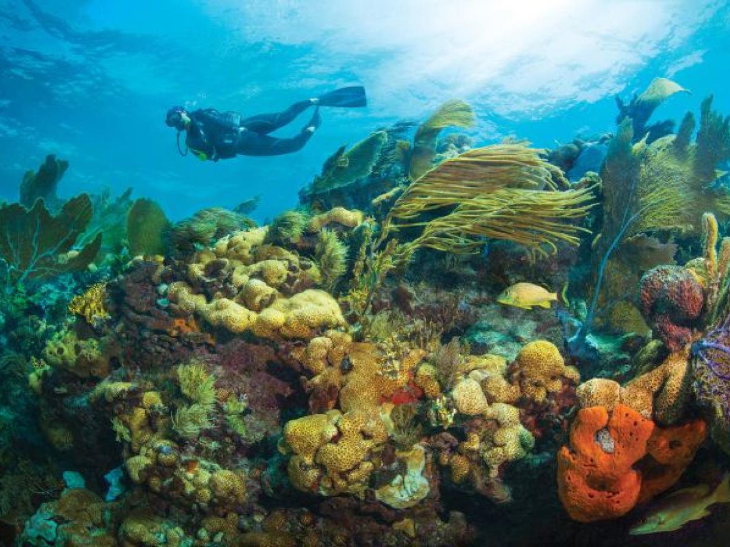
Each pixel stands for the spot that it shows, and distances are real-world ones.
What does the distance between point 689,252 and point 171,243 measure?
7845 millimetres

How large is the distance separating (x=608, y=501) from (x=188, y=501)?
3264mm

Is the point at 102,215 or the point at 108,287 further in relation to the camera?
the point at 102,215

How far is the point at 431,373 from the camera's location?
377 cm

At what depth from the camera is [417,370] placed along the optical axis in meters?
3.82

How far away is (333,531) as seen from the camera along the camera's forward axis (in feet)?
11.4

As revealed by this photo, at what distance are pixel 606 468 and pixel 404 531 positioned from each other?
1.92 meters

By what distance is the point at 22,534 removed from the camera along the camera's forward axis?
3.59 metres

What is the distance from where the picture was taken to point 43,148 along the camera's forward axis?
125ft

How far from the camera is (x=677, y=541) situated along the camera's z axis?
9.17ft

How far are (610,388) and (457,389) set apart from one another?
3.61 ft

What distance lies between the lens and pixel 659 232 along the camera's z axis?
20.1ft

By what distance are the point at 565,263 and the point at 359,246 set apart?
2661 mm

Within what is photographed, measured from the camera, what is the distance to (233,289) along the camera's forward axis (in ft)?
14.8

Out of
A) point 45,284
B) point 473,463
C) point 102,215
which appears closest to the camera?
point 473,463

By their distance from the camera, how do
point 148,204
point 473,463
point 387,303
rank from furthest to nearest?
point 148,204 → point 387,303 → point 473,463

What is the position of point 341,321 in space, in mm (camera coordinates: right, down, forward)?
(-245, 495, 4214)

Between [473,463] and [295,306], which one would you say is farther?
[295,306]

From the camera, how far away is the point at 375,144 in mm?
6411

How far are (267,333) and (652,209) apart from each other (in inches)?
197

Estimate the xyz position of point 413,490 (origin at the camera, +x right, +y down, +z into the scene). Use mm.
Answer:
(392, 1753, 3295)

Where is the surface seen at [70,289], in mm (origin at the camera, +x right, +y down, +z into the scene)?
(-5365, 293, 7296)

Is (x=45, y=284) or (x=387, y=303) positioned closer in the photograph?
(x=387, y=303)
